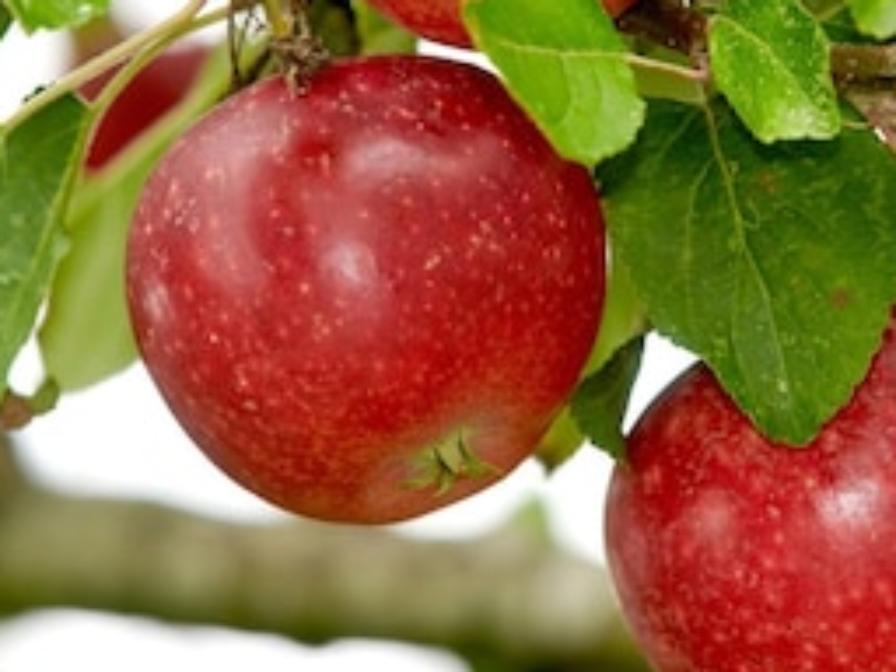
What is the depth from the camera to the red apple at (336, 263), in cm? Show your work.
Opposite edges: (125, 281), (607, 281)
Real span across the view ≈ 6.6 cm
Span in pixels = 607 − 125 = 482 px
Focal length ≈ 8810 px
Distance = focal length × real span ÷ span in pixels = 8810 × 6.6 ÷ 482 = 120.6 cm
